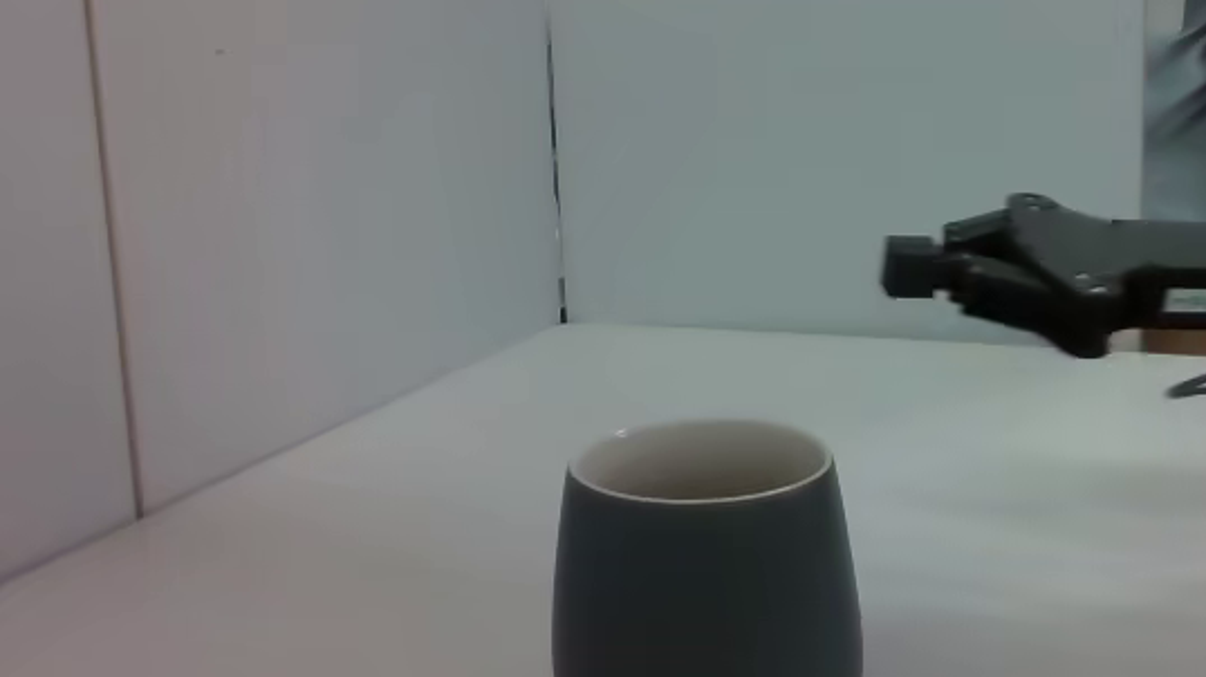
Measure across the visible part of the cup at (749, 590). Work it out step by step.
Real size: about 8.8 cm
Edges: (554, 590), (857, 590)
Size in pixels = 857 - 554 = 303 px
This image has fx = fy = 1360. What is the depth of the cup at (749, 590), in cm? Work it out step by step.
Depth = focal length * real size / size in pixels = 1360 * 8.8 / 303 = 39.5 cm
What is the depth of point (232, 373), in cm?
66.9
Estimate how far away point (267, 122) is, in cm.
67.9
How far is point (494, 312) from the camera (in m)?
0.900
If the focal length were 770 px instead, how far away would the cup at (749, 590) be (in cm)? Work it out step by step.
Depth = focal length * real size / size in pixels = 770 * 8.8 / 303 = 22.4 cm
